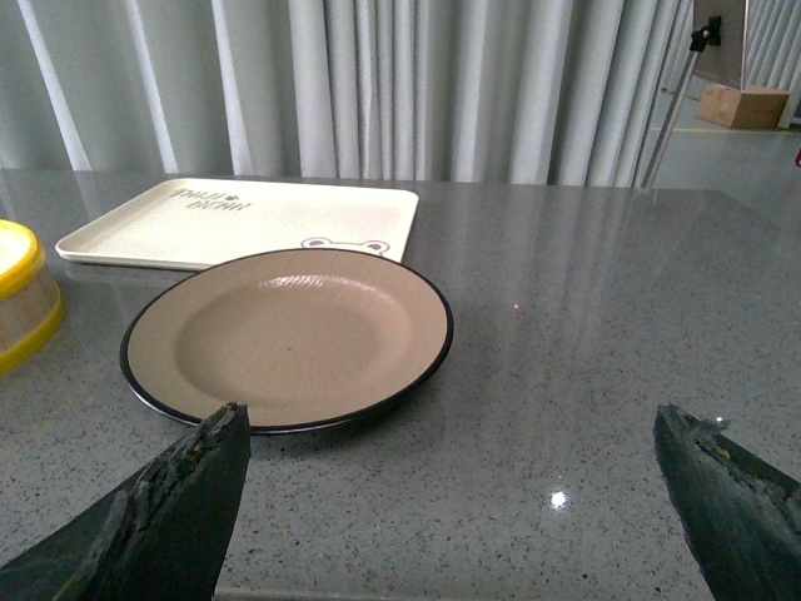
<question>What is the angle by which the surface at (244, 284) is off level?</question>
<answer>34 degrees</answer>
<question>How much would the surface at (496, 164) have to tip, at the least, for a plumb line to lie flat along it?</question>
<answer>2 degrees</answer>
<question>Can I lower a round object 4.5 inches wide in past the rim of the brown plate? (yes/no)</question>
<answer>Yes</answer>
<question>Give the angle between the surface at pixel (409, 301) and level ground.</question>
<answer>29 degrees</answer>
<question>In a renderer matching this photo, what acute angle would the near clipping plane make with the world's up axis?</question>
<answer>30 degrees</answer>
